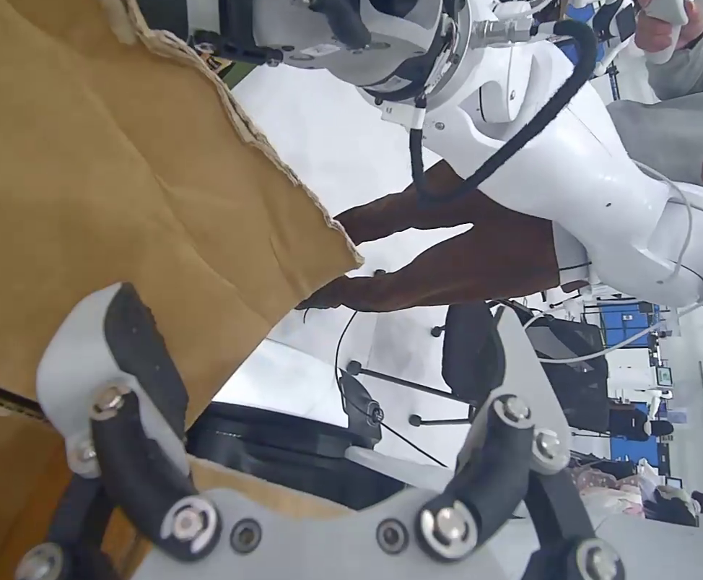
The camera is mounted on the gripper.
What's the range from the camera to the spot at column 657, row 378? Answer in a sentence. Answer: In camera coordinates, the spot at column 657, row 378 has a depth of 13.3 ft.
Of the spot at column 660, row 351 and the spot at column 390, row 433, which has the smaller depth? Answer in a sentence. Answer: Comparing the spot at column 660, row 351 and the spot at column 390, row 433, the smaller distance from the camera belongs to the spot at column 390, row 433.
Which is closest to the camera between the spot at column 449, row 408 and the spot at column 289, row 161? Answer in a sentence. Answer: The spot at column 449, row 408 and the spot at column 289, row 161 differ in depth, and the closer of them is the spot at column 289, row 161.
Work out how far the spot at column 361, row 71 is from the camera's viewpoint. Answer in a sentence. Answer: The spot at column 361, row 71 is at a depth of 0.5 ft.
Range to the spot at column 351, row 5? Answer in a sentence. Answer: Relative to the camera, the spot at column 351, row 5 sits at a depth of 0.4 ft.
